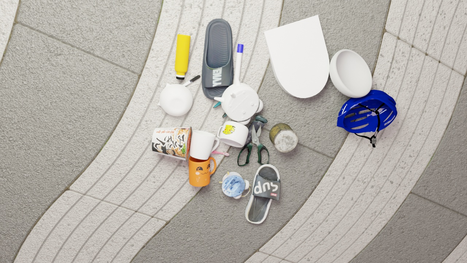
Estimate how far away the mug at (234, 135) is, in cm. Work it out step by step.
Edges: (219, 128), (246, 138)
Physical span across the view: about 10.3 cm
Apparent span = sqrt((246 - 219)^2 + (138 - 128)^2) = 29 px
Focal length: about 330 px
Distance = focal length * physical span / apparent span = 330 * 10.3 / 29 = 117.2 cm
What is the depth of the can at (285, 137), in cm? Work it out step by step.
Edges: (273, 126), (293, 149)
Physical span across the view: about 11.2 cm
Apparent span = sqrt((293 - 273)^2 + (149 - 126)^2) = 30 px
Distance = focal length * physical span / apparent span = 330 * 11.2 / 30 = 123.2 cm
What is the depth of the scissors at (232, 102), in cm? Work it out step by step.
Edges: (239, 82), (239, 121)
Physical span across the view: about 13.9 cm
Apparent span = 121 - 82 = 39 px
Distance = focal length * physical span / apparent span = 330 * 13.9 / 39 = 117.6 cm
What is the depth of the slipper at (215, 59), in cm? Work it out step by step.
Edges: (217, 18), (217, 97)
Physical span across the view: about 25.9 cm
Apparent span = 97 - 18 = 79 px
Distance = focal length * physical span / apparent span = 330 * 25.9 / 79 = 108.2 cm
